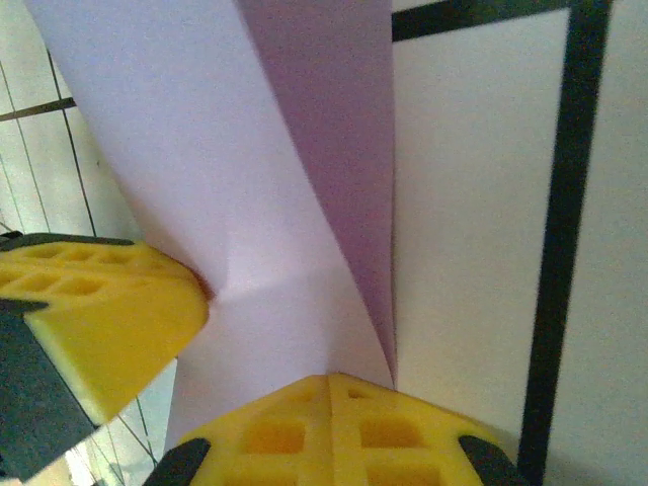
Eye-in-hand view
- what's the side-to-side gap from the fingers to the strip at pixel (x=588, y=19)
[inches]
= right 1.1
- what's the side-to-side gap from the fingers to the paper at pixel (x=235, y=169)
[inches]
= left 0.8
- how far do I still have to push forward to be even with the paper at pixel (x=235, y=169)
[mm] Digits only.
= 13
